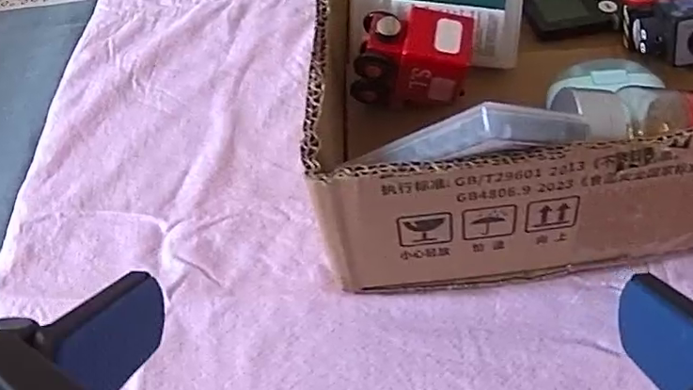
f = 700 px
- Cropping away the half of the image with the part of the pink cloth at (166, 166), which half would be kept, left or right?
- right
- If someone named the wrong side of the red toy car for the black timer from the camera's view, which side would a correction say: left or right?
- right
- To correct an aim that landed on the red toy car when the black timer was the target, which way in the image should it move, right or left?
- right
